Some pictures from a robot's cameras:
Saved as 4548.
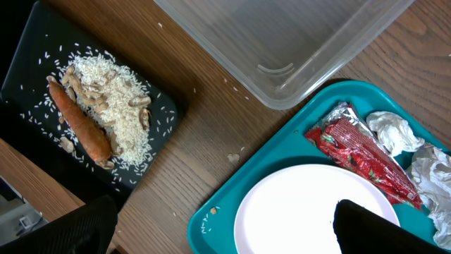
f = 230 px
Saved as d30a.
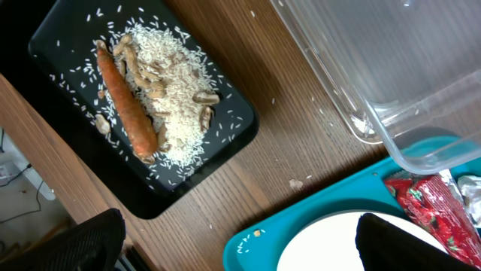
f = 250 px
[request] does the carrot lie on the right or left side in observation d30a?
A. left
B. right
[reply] A
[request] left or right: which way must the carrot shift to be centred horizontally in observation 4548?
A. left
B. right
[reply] B
